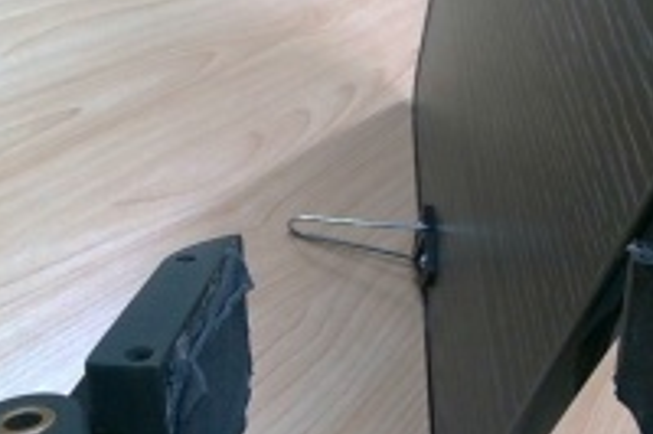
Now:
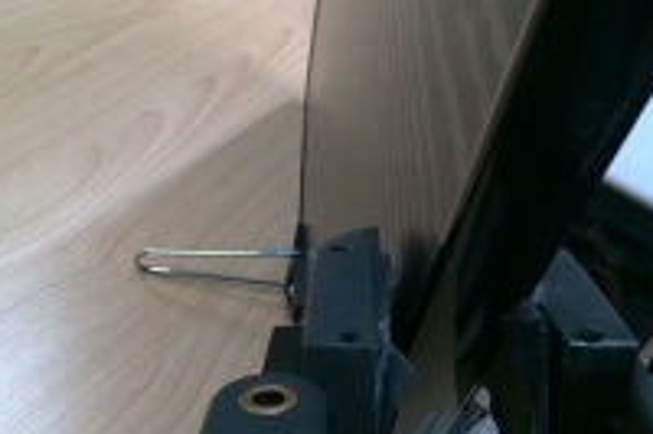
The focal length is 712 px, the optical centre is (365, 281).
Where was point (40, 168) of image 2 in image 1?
[214, 146]
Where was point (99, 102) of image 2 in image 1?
[260, 99]
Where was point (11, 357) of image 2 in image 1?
hidden
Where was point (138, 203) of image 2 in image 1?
[291, 181]
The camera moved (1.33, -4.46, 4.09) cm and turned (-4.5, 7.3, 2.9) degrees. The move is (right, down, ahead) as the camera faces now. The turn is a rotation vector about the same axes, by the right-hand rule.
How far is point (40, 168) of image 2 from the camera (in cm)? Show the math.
In image 1: (214, 146)
Lens distortion: small
Corrected for the turn = (214, 146) rotated by (4.5, -7.3, -2.9) degrees = (104, 91)
Disparity in y = 91 - 168 = -77 px
Pixels from centre = 91 - 281 = -190 px
Depth = (focal length * move down - pixels from centre * move ahead) / disparity = (712 * (-4.46) - (-190) * 4.09) / (-77) = (-3175.52 - (-777.1)) / (-77) = -2398.42 / (-77) = 31.1 cm
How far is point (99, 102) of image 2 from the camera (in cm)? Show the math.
In image 1: (260, 99)
Lens distortion: small
Corrected for the turn = (260, 99) rotated by (4.5, -7.3, -2.9) degrees = (150, 40)
Disparity in y = 40 - 102 = -62 px
Pixels from centre = 40 - 281 = -241 px
Depth = (focal length * move down - pixels from centre * move ahead) / disparity = (712 * (-4.46) - (-241) * 4.09) / (-62) = (-3175.52 - (-985.69)) / (-62) = -2189.83 / (-62) = 35.3 cm
